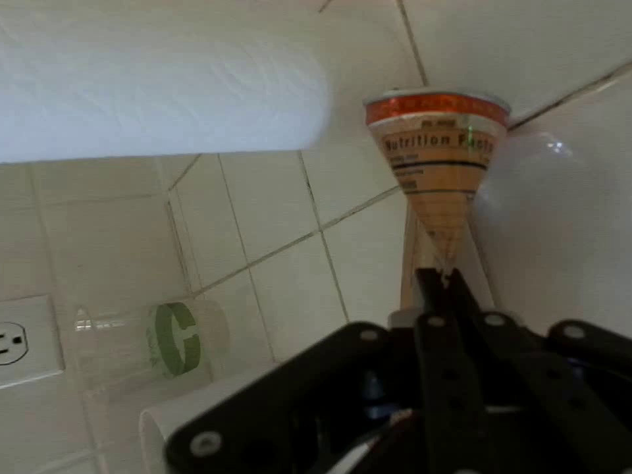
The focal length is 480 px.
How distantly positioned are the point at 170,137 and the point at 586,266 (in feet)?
0.52

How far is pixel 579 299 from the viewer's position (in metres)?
0.18

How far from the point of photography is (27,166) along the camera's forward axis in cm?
47.1

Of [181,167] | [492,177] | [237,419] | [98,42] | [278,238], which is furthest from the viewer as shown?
[181,167]

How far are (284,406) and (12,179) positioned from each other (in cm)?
46.1

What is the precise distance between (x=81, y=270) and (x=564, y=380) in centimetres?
45.8

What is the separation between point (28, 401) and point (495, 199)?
0.41 meters

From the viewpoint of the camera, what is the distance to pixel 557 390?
8.9 cm

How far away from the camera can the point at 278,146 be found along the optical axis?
0.22 metres

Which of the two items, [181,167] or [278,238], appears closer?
[278,238]

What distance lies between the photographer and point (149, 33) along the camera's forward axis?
0.16m

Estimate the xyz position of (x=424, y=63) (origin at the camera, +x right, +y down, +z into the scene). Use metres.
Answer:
(0.050, -0.080, 0.219)

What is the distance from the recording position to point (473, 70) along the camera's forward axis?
199 millimetres

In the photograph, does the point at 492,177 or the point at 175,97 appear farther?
the point at 492,177

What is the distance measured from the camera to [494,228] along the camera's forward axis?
0.20 m

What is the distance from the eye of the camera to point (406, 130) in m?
0.15

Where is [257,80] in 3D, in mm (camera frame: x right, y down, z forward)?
(-21, -59, 183)
